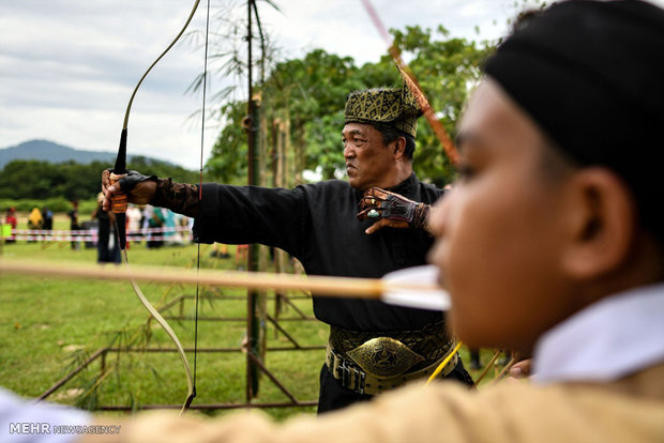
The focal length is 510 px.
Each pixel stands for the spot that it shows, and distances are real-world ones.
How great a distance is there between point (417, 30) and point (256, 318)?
1003 cm

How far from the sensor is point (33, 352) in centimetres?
529

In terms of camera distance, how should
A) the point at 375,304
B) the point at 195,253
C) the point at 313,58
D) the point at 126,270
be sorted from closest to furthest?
the point at 126,270 → the point at 375,304 → the point at 195,253 → the point at 313,58

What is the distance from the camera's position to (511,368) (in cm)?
152

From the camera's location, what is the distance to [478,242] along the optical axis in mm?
581

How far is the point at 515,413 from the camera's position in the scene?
1.69ft

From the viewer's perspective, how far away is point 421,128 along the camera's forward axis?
32.4ft

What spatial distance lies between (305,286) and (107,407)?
3474 mm

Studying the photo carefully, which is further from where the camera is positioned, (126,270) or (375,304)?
(375,304)

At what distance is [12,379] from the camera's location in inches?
178

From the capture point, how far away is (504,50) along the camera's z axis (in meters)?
0.62

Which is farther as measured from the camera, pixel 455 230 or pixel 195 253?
pixel 195 253

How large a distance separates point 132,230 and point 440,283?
15.2 m

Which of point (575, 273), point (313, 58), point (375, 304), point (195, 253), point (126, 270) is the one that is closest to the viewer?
point (575, 273)

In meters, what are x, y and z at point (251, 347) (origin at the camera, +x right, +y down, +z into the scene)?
(-0.60, 0.93, 3.75)

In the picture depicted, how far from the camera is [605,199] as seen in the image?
1.73 feet

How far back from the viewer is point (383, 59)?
11219mm

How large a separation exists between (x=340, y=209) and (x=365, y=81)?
340 inches

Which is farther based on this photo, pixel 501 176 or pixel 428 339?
pixel 428 339

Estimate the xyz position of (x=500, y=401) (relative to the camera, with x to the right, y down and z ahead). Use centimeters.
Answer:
(18, 19, 54)

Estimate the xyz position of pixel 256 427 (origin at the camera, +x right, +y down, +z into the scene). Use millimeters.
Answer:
(-80, 218, 538)

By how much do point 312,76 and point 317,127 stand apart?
89 cm

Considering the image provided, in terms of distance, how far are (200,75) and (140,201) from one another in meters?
1.31
